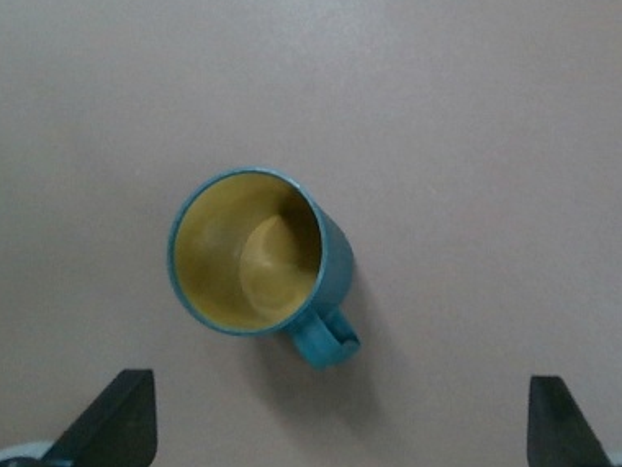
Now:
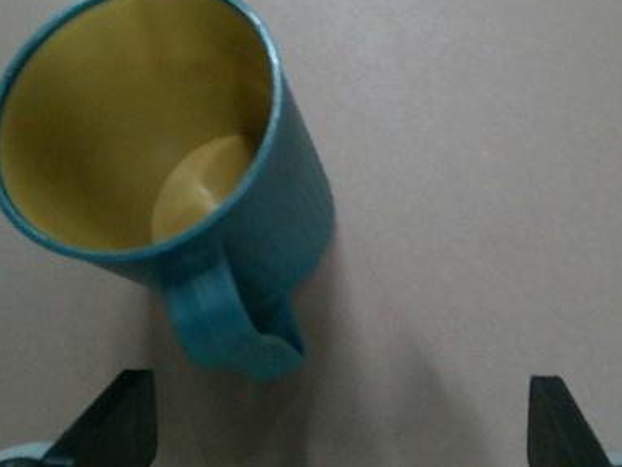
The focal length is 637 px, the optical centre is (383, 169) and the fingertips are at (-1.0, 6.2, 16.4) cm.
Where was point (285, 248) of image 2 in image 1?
[335, 288]
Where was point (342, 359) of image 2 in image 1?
[380, 338]
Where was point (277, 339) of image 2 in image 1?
[349, 342]
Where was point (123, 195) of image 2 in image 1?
[225, 276]
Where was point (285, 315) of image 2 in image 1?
[342, 321]
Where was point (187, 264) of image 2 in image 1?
[299, 322]
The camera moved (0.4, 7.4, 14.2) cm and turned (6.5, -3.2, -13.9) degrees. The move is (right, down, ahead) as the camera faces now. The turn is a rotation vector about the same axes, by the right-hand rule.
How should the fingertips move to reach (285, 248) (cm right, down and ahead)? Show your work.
Match in image 1: (335, 288)
Lens distortion: small
With the camera's turn undone = (335, 288) rotated by (-6.5, 3.2, 13.9) degrees = (333, 352)
Shift in y = 352 - 248 = 104 px
Pixels from centre = 352 - 169 = 183 px
Depth = (focal length · move down - pixels from centre · move ahead) / shift = (637 · 7.4 - 183 · 14.2) / 104 = (4713.8 - 2598.6) / 104 = 2115.2 / 104 = 20.3 cm
Right of the camera = (x - centre x) · depth / focal length = (285 - 383) · 20.3 / 637 = -3.1 cm
Down from the camera = (y - centre y) · depth / focal length = (248 - 169) · 20.3 / 637 = 2.5 cm
Offset = (right, down, depth) - fingertips = (-3.1, 2.5, 20.3) - (-1.0, 6.2, 16.4) = (-2.1, -3.7, 3.9) cm
Would the fingertips close on that exact spot? no
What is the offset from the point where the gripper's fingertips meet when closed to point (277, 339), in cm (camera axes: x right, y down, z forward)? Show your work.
Match in image 1: (349, 342)
Lens distortion: small
With the camera's turn undone = (349, 342) rotated by (-6.5, 3.2, 13.9) degrees = (333, 411)
Shift in y = 411 - 339 = 72 px
Pixels from centre = 411 - 169 = 242 px
Depth = (focal length · move down - pixels from centre · move ahead) / shift = (637 · 7.4 - 242 · 14.2) / 72 = (4713.8 - 3436.4) / 72 = 1277.4 / 72 = 17.7 cm
Right of the camera = (x - centre x) · depth / focal length = (277 - 383) · 17.7 / 637 = -2.9 cm
Down from the camera = (y - centre y) · depth / focal length = (339 - 169) · 17.7 / 637 = 4.7 cm
Offset = (right, down, depth) - fingertips = (-2.9, 4.7, 17.7) - (-1.0, 6.2, 16.4) = (-1.9, -1.5, 1.3) cm
Would the fingertips close on that exact spot? maybe
